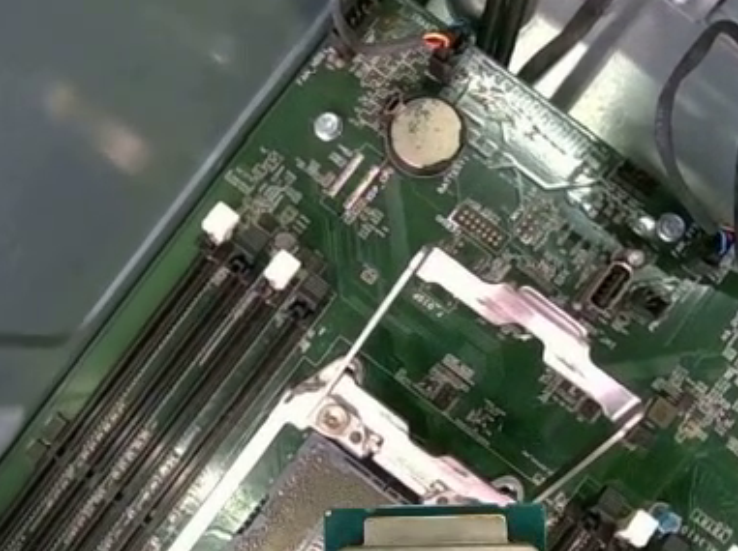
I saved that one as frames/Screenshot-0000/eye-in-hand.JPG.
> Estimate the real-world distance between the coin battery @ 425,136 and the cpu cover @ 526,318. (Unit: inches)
2 inches
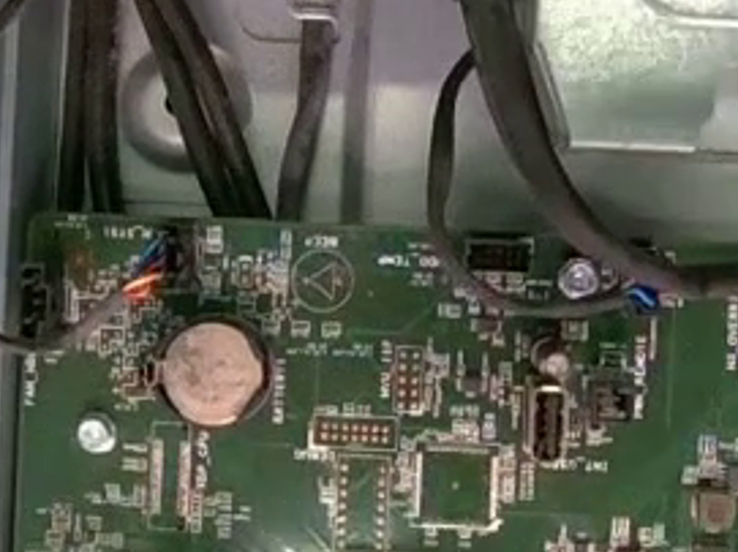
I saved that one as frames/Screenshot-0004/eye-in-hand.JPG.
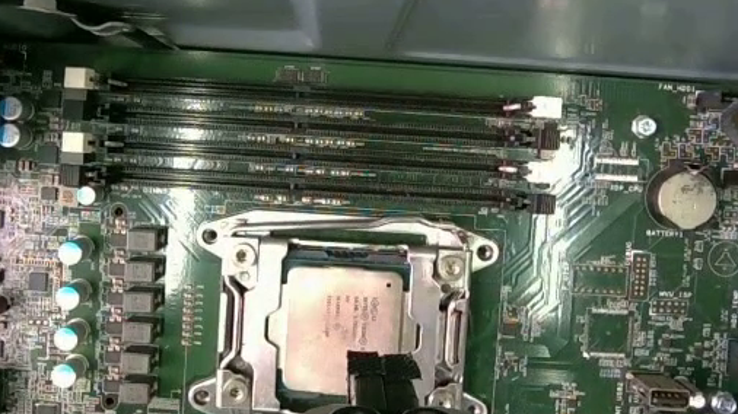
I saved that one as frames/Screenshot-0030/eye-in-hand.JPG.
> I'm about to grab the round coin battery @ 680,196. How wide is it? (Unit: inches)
1 inch
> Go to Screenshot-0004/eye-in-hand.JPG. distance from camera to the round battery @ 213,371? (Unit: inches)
8 inches
